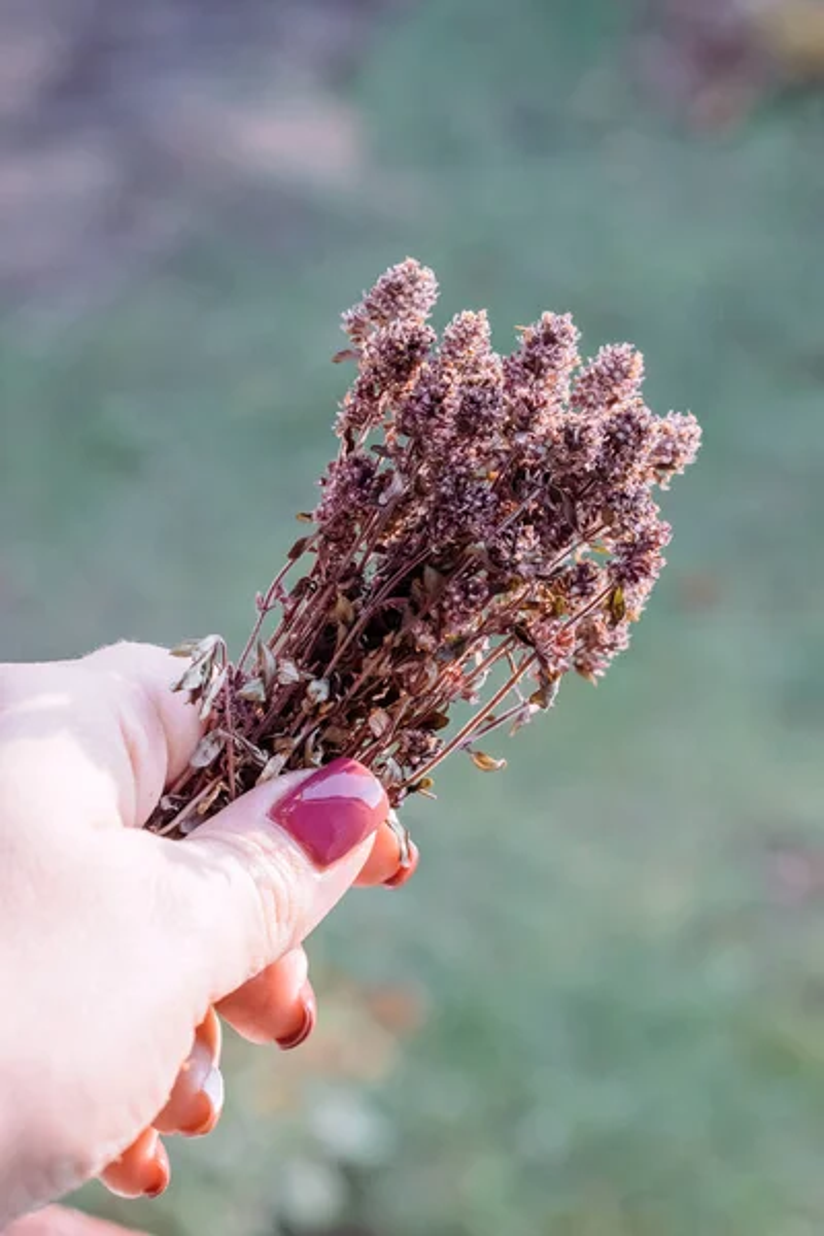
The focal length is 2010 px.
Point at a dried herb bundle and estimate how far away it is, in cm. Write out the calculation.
Position in the image: (443, 553)
Opposite edges: (180, 833), (612, 347)
Size in the image = √((612 - 180)² + (833 - 347)²) = 650 px
True size ≈ 10.2 cm
Distance = focal length × true size / size in the image = 2010 × 10.2 / 650 = 31.5 cm
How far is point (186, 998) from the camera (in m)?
0.29
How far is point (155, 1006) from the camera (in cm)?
28.8
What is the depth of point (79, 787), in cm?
29.8
